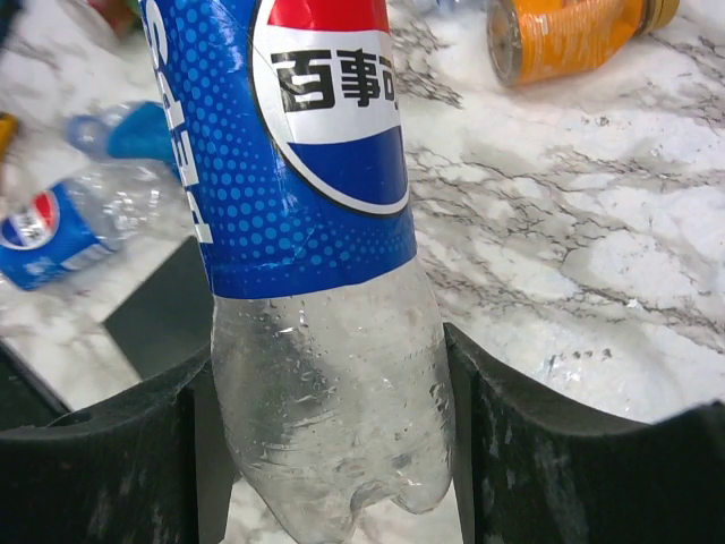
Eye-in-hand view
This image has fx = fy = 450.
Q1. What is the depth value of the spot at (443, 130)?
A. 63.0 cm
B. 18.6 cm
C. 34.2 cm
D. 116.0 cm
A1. C

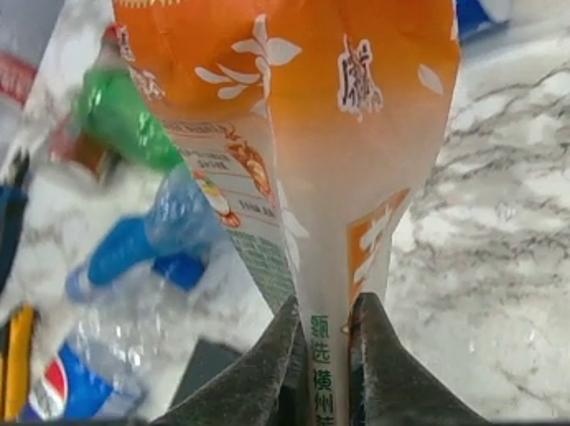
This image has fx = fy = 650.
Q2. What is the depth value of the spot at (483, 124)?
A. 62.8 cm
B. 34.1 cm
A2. B

